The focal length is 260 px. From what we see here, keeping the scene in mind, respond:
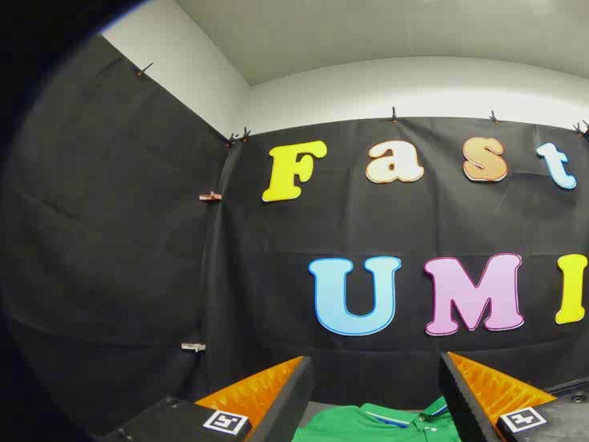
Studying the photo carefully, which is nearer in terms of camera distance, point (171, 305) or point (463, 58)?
point (171, 305)

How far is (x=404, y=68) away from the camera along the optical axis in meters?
1.378

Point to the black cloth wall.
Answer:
(115, 271)

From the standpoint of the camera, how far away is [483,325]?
0.598m

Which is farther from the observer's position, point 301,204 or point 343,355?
point 301,204

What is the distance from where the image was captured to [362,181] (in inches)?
38.03

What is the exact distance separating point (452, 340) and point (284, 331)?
584 mm

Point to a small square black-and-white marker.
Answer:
(226,422)

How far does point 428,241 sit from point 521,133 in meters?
0.795

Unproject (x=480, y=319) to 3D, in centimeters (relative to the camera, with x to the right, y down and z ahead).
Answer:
(57.4, 36.5, 60.9)

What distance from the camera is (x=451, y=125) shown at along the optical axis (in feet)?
3.056

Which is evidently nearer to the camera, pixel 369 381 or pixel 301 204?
pixel 369 381

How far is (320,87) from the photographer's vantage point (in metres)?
1.568

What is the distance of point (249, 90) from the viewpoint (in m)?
1.905

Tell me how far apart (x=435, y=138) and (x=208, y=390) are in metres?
1.581

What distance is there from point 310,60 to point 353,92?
0.654m

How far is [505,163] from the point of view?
766 millimetres

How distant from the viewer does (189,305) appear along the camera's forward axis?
92.9 centimetres

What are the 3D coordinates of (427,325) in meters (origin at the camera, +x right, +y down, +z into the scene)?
(0.405, 0.383, 0.679)
